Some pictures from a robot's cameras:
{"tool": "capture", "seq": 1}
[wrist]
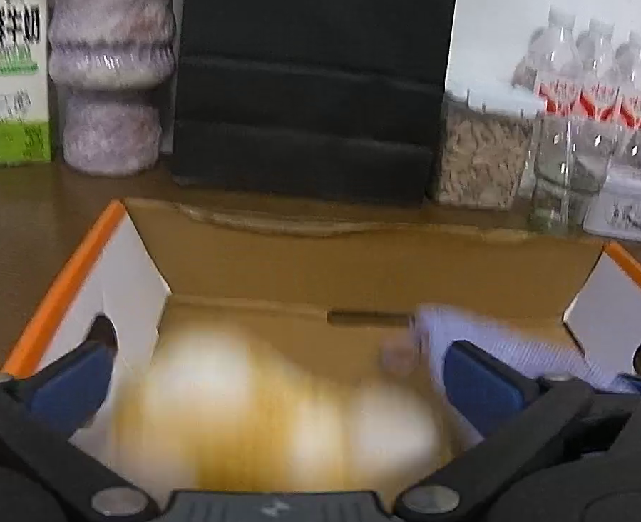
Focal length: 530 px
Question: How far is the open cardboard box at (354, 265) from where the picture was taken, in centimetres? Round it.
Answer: It's 34 cm away.

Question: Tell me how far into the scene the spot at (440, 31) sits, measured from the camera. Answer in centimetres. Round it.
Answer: It's 46 cm away.

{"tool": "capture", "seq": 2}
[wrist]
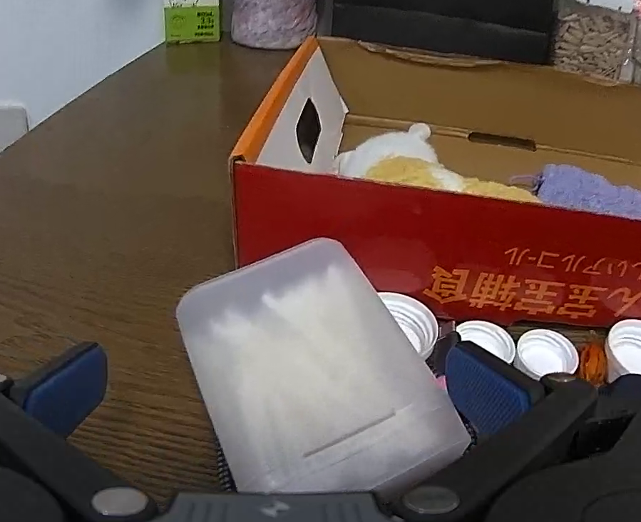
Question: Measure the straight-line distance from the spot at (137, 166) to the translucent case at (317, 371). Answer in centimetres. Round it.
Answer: It's about 27 cm.

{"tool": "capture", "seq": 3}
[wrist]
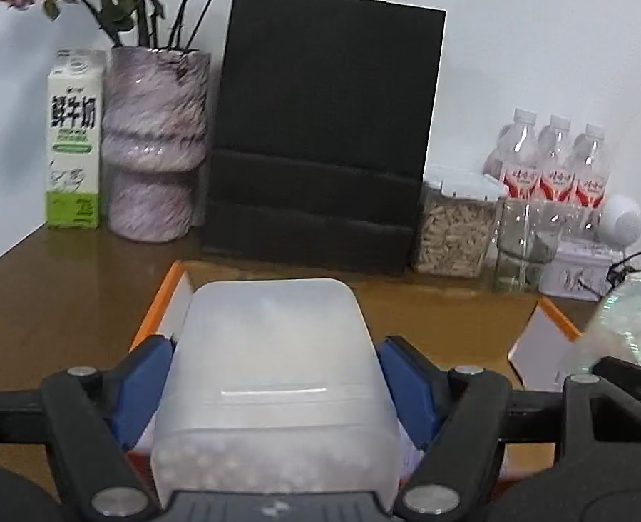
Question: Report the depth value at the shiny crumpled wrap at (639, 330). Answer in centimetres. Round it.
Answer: About 18 cm.

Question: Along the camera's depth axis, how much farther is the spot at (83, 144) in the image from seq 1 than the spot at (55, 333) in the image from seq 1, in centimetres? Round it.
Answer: It's 30 cm deeper.

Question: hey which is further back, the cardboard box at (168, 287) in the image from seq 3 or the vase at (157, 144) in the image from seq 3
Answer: That would be the vase.

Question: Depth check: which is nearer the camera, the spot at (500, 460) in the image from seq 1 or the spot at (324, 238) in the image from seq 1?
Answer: The spot at (500, 460) in the image from seq 1 is nearer.

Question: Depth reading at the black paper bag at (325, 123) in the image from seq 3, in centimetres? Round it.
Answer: I'd say 62 cm.

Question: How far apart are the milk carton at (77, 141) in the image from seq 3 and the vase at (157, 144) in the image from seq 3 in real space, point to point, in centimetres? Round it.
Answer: About 12 cm.

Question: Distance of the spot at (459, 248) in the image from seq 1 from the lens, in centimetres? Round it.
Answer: 33 cm from the camera.

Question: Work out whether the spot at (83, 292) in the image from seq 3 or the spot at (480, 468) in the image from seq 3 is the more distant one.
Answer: I'd go with the spot at (83, 292) in the image from seq 3.

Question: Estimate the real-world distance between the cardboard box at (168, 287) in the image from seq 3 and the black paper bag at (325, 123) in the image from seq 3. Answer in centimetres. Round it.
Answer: Just about 31 cm.

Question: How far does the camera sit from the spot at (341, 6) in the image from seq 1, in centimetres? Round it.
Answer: The depth is 45 cm.

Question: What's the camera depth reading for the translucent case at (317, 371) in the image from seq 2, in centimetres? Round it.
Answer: 15 cm.

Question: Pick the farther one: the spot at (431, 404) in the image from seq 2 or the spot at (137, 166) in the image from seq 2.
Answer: The spot at (137, 166) in the image from seq 2 sits farther back.

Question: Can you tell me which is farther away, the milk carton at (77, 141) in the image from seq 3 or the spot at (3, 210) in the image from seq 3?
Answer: Looks like the spot at (3, 210) in the image from seq 3.

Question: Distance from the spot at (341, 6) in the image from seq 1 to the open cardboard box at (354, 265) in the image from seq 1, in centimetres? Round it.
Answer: Straight line: 26 cm.

